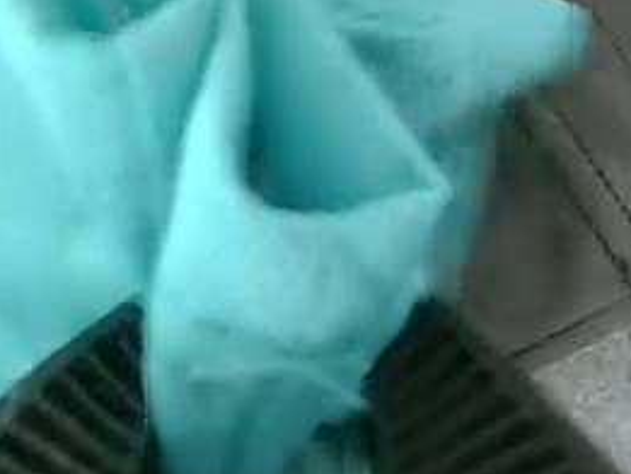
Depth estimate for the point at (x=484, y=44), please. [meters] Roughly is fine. About 0.14 m.
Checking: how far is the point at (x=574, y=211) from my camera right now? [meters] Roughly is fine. The camera is 0.18 m from the point at (x=574, y=211).
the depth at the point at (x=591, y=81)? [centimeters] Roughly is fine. Its depth is about 18 cm.
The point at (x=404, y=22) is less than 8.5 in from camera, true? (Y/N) Y.
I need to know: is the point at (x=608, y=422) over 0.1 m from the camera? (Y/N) Y.
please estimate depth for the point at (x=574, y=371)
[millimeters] 219 mm.
